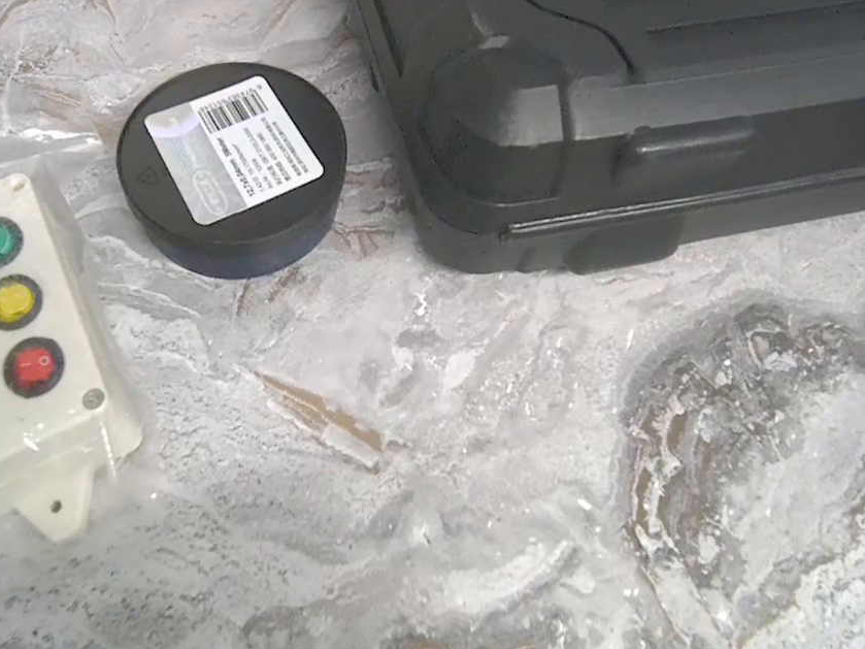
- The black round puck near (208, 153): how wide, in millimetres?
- 79 millimetres.
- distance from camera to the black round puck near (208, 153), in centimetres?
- 25.0 centimetres.
